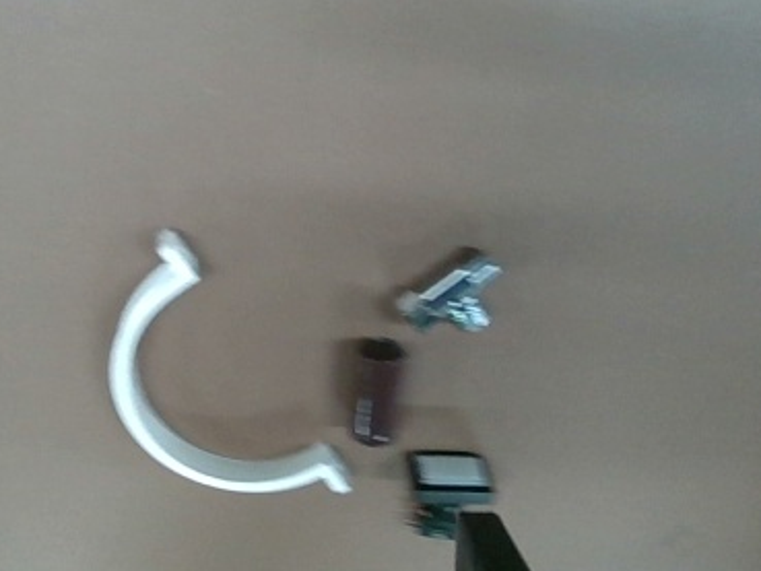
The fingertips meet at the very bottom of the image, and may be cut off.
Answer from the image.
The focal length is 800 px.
Report the horizontal and vertical correction that brings the gripper in line with the white curved clip.
(1) left: 2 inches and up: 1 inch
(2) right: 2 inches and up: 1 inch
(3) right: 2 inches and down: 1 inch
(4) left: 2 inches and down: 1 inch
(1) left: 2 inches and up: 1 inch
what's the forward distance to the white curved clip from the fingertips along the tool axis
(1) 7 inches
(2) 12 inches
(2) 12 inches
